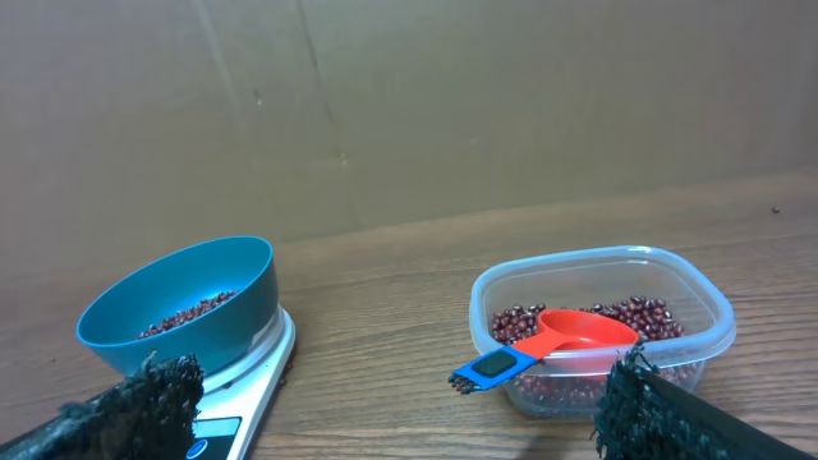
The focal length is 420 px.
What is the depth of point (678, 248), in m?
0.439
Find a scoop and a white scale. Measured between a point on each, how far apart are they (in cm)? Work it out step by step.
Scoop: at (575, 330), depth ≈ 28.2 cm
White scale: at (239, 389), depth ≈ 34.7 cm
Offset across the image ≈ 26.4 cm
Depth offset = 34.7 - 28.2 = 6.5 cm
Straight-line distance = sqrt(offset across the image^2 + depth offset^2) = sqrt(26.4^2 + 6.5^2) = 27.2 cm
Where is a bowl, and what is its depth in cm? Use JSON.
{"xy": [225, 263], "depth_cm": 44.5}
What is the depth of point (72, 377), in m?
0.455
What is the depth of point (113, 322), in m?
0.376
